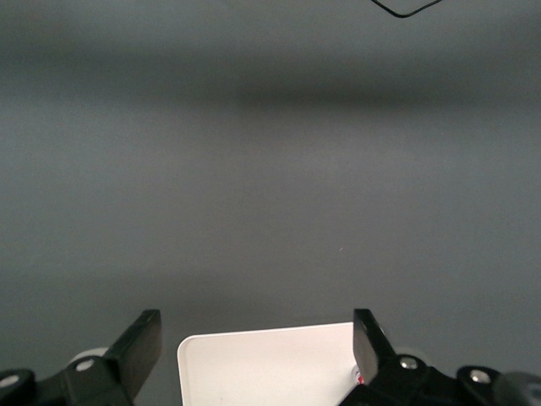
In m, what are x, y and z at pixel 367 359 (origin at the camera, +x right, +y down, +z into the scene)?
(0.032, 0.054, 0.112)

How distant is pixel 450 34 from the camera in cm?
57.1

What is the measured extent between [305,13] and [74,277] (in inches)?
24.60

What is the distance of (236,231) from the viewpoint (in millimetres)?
582

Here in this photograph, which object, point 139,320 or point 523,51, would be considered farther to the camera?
point 523,51

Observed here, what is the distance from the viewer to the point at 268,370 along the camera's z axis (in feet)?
1.926

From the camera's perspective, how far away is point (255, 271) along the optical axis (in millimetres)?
585

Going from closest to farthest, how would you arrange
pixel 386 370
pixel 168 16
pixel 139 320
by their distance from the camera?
pixel 386 370 → pixel 139 320 → pixel 168 16

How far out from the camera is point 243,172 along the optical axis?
57.8 centimetres

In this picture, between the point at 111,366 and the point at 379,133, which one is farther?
the point at 379,133

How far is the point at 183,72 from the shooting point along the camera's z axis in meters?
0.570

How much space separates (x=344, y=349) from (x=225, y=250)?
28.0 centimetres

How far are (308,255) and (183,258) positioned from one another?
22.4 centimetres

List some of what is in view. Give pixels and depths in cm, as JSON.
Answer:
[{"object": "tray", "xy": [268, 365], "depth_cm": 58.7}]

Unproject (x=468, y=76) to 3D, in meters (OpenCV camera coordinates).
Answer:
(0.346, -0.226, 0.575)

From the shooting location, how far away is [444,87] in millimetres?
575

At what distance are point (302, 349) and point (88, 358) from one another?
1.778 feet

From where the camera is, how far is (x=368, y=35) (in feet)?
1.872
